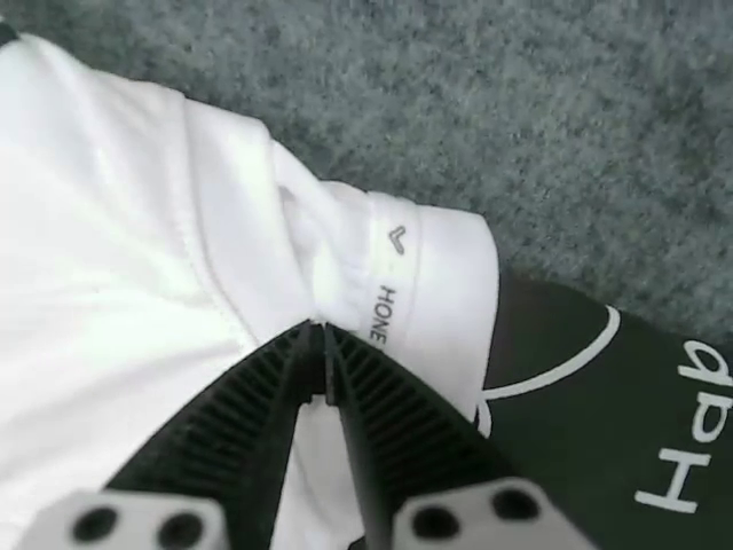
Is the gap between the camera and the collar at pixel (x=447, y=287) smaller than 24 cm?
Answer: Yes.
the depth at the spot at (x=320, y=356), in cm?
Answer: 12.4 cm.
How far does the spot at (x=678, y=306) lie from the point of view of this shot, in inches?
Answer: 5.9 in.
